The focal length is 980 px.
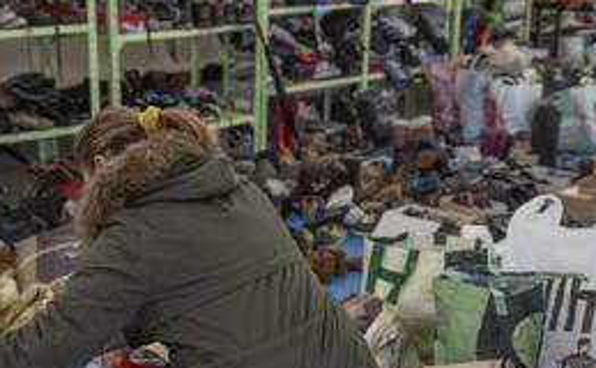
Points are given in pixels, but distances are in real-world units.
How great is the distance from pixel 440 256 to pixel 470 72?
3.78 metres

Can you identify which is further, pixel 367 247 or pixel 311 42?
pixel 311 42

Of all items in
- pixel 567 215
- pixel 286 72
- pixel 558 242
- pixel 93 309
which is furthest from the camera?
pixel 286 72

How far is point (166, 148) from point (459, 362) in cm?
125

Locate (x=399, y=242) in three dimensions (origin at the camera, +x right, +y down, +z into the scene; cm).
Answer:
(34, 20, 335)

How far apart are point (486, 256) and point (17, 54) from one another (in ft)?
12.0

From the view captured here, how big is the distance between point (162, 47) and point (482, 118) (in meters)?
2.20

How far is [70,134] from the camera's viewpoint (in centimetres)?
498

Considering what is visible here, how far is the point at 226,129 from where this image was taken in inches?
232

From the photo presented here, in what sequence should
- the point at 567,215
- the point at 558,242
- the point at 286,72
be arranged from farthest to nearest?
the point at 286,72 → the point at 567,215 → the point at 558,242

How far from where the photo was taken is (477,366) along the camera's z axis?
260cm

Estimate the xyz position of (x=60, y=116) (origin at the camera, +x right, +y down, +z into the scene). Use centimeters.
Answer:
(-119, -34, 488)

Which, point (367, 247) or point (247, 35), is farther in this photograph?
point (247, 35)

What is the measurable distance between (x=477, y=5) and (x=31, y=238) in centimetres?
519

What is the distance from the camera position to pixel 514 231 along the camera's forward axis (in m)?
3.23

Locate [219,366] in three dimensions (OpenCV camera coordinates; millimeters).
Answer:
(-166, 388, 2054)

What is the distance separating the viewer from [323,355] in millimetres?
2145

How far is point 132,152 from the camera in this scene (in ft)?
6.66

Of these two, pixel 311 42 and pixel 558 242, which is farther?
pixel 311 42

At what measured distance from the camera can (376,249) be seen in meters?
3.25

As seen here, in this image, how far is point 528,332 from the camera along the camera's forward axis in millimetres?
2819

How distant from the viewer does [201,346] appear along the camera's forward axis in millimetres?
2053

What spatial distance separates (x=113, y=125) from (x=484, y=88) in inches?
186
